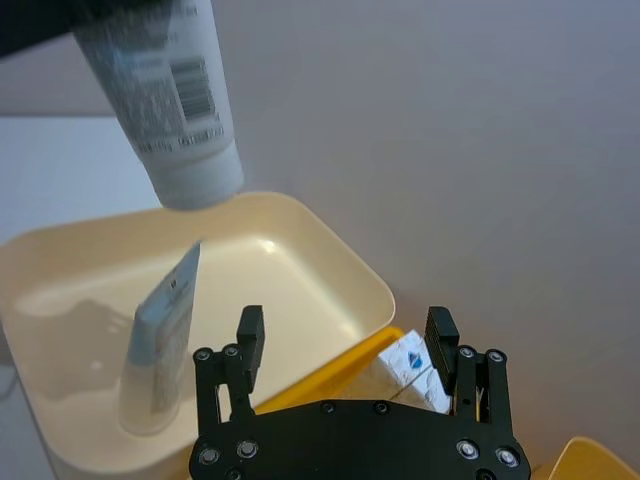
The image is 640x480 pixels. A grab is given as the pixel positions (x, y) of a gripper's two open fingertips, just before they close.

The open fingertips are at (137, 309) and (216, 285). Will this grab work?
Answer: No

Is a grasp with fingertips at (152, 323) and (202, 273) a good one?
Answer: No

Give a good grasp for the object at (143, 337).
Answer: [[137, 284], [206, 330]]

